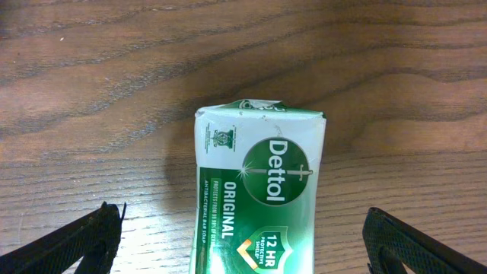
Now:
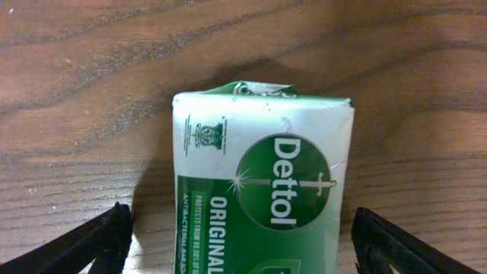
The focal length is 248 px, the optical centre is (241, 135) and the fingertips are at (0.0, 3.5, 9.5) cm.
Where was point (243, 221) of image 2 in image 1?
[247, 199]
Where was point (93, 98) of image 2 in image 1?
[126, 108]
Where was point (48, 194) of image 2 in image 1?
[89, 184]
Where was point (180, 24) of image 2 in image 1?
[196, 52]
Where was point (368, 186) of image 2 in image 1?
[339, 176]
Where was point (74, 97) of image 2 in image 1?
[111, 107]
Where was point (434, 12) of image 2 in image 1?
[387, 46]
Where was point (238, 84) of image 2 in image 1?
[243, 101]
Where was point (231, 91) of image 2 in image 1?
[238, 106]
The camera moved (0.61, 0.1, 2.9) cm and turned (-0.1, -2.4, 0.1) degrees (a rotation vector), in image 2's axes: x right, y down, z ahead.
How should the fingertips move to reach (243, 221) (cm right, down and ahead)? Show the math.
In image 1: (247, 199)
Lens distortion: small
Without the rotation = (247, 199) rotated by (0.1, 2.4, -0.1) degrees = (258, 199)
Shift in y = 199 - 221 = -22 px
Pixels from centre = 199 - 135 = 64 px
Depth = (focal length × move down - pixels from centre × move ahead) / shift = (248 × 0.1 - 64 × 2.9) / (-22) = (24.8 - 185.6) / (-22) = -160.8 / (-22) = 7.3 cm
Right of the camera = (x - centre x) × depth / focal length = (243 - 241) × 7.3 / 248 = 0.1 cm
Down from the camera = (y - centre y) × depth / focal length = (221 - 135) × 7.3 / 248 = 2.5 cm
Offset = (right, down, depth) - fingertips = (0.1, 2.5, 7.3) - (0.0, 3.5, 9.5) = (0.1, -1.0, -2.2) cm
Would closing now pinch that exact spot? maybe
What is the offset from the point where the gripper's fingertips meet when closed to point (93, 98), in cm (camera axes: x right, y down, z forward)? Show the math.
In image 1: (126, 108)
Lens distortion: small
Without the rotation = (126, 108) rotated by (0.1, 2.4, -0.1) degrees = (138, 108)
Shift in x = 138 - 93 = 45 px
Pixels from centre = 138 - 241 = -103 px
Depth = (focal length × move right - pixels from centre × move ahead) / shift = (248 × 0.61 - (-103) × 2.9) / 45 = (151.28 - (-298.7)) / 45 = 449.98 / 45 = 10.0 cm
Right of the camera = (x - centre x) × depth / focal length = (93 - 241) × 10.0 / 248 = -6.0 cm
Down from the camera = (y - centre y) × depth / focal length = (98 - 135) × 10.0 / 248 = -1.5 cm
Offset = (right, down, depth) - fingertips = (-6.0, -1.5, 10.0) - (0.0, 3.5, 9.5) = (-6.0, -5.0, 0.5) cm
Would closing now pinch that exact spot? no
